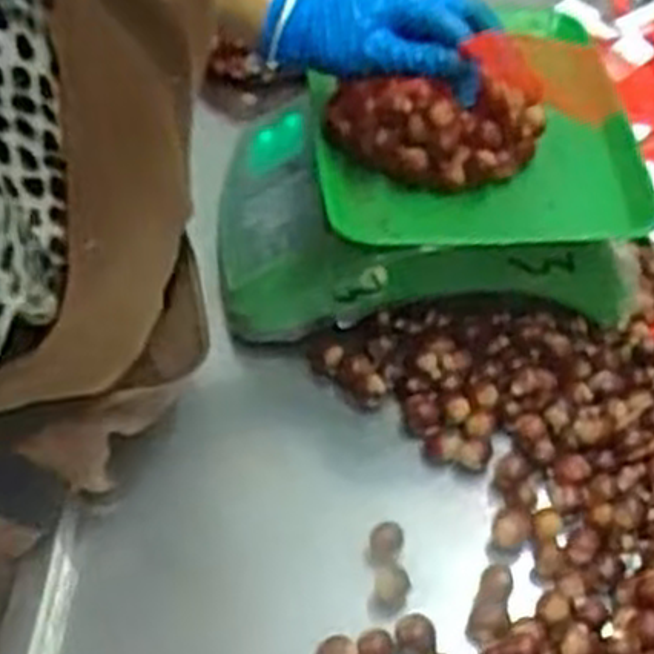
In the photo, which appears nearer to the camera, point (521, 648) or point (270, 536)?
point (521, 648)

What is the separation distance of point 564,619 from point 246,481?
23.7 centimetres

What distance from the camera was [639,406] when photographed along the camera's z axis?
30.61 inches

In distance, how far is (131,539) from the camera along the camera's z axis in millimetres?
766

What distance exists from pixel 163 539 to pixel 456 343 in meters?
0.240

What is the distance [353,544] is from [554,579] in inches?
5.27

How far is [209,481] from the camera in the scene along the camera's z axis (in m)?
0.796

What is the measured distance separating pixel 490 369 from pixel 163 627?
275 mm

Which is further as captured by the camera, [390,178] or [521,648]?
[390,178]

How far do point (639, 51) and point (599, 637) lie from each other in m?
0.699

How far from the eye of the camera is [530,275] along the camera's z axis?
812 millimetres

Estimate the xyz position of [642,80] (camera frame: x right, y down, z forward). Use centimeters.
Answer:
(28.3, -21.8, 108.0)

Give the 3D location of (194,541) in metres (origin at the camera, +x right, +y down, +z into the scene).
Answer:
(-0.085, 0.138, 0.765)

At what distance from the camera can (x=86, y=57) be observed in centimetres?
48.6

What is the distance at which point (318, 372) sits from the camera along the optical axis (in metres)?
0.837

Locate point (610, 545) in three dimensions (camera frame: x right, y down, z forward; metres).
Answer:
(0.168, 0.130, 0.694)

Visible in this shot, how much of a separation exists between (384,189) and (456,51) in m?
0.101

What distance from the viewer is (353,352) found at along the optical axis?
830 mm

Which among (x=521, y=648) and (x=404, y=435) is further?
(x=404, y=435)

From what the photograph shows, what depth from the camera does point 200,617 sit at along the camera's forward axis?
770mm

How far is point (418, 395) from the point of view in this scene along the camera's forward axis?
2.616ft
